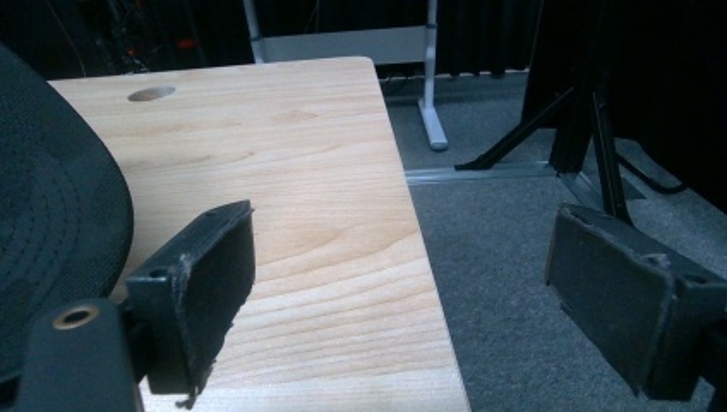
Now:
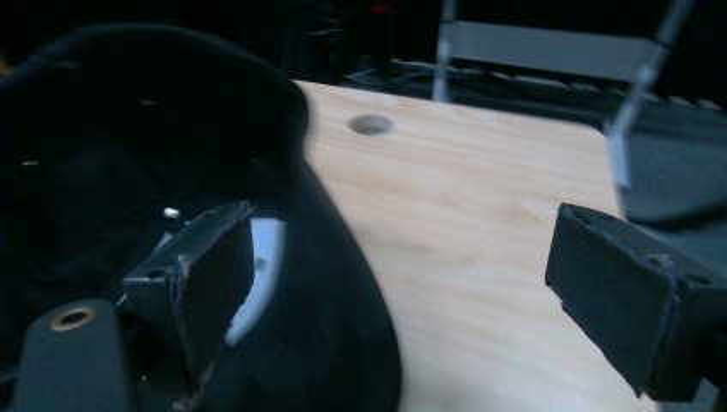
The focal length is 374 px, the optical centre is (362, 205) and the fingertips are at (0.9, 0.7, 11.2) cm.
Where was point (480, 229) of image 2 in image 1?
[262, 132]
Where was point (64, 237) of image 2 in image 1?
out of view
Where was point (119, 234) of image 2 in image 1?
out of view
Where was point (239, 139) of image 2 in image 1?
out of view
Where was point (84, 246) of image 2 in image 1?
out of view
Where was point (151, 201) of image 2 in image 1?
out of view
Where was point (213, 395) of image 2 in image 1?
out of view
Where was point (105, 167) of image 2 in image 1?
out of view
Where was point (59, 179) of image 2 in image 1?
out of view
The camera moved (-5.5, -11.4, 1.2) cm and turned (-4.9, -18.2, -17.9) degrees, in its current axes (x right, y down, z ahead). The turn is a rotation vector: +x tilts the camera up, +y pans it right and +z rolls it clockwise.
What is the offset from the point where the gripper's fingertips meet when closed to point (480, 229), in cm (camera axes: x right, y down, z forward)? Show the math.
In image 1: (262, 132)
Lens distortion: small
Corrected for the turn = (262, 132) rotated by (4.9, 18.2, 17.9) degrees = (413, 92)
Shift in y = 92 − 229 = -137 px
Pixels from centre = 92 − 205 = -113 px
Depth = (focal length × move down − pixels from centre × move ahead) ÷ shift = (374 × (-11.4) − (-113) × 1.2) ÷ (-137) = (-4263.6 − (-135.6)) ÷ (-137) = -4128 ÷ (-137) = 30.1 cm
Right of the camera = (x − centre x) × depth ÷ focal length = (480 − 362) × 30.1 ÷ 374 = 9.5 cm
Down from the camera = (y − centre y) × depth ÷ focal length = (229 − 205) × 30.1 ÷ 374 = 1.9 cm
From the fingertips = (right, down, depth) − fingertips = (9.5, 1.9, 30.1) − (0.9, 0.7, 11.2) = (8.6, 1.2, 18.9) cm
Between the fingers? no
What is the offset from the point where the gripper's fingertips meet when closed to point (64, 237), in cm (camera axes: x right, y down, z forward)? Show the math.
In image 1: out of view, so can't triangulate
Depth by eye ≈ 22.6 cm
Right of the camera ≈ -18.2 cm
Down from the camera ≈ 2.0 cm
From the fingertips = (right, down, depth) − fingertips = (-18.2, 2.0, 22.6) − (0.9, 0.7, 11.2) = (-19.1, 1.3, 11.4) cm
Between the fingers? no
